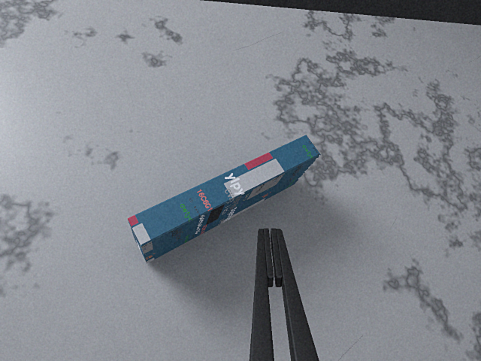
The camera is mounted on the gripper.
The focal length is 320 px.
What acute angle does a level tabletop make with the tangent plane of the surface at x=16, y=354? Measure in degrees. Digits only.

0

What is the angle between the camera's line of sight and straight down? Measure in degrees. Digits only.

27

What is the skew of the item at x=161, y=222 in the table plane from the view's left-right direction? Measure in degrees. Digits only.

32

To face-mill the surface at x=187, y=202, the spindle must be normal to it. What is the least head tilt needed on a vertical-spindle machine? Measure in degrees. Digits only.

0

